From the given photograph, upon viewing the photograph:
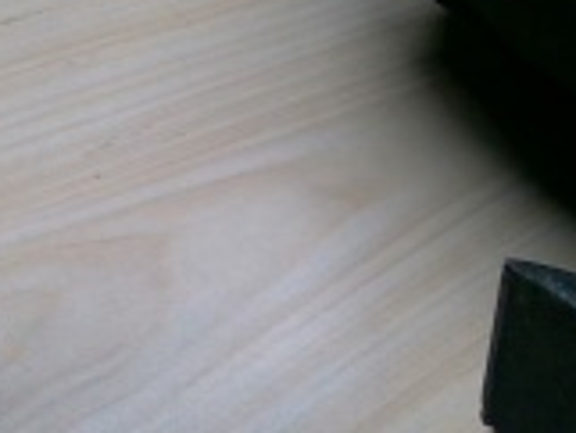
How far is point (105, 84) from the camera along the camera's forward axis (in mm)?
218

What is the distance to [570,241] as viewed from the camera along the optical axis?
214mm

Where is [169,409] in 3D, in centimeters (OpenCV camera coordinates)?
(-2.4, 4.0, 15.6)

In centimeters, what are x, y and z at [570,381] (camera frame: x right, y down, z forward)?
(3.1, 1.8, 9.0)

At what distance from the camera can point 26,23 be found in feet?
0.75

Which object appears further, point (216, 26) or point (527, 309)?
point (216, 26)

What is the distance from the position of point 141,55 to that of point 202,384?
11.0 centimetres

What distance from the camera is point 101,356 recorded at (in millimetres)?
161

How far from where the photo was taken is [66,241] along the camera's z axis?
179mm

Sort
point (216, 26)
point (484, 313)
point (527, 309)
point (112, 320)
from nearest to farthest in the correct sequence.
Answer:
point (527, 309) < point (112, 320) < point (484, 313) < point (216, 26)

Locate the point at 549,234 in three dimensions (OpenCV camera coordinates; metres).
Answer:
(0.067, 0.005, 0.214)

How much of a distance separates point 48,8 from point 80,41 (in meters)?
0.02

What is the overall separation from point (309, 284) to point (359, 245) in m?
0.02

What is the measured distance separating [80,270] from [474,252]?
98 mm

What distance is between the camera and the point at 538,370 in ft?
0.31

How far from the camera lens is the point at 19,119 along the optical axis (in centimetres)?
20.2

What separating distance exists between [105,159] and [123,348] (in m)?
0.06

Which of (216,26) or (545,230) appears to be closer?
(545,230)

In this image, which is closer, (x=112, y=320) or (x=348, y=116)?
(x=112, y=320)

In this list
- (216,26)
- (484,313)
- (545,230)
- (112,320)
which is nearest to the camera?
(112,320)

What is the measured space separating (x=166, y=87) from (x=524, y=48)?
0.10 m

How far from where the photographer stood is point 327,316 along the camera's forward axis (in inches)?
7.11

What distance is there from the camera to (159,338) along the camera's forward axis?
0.17m
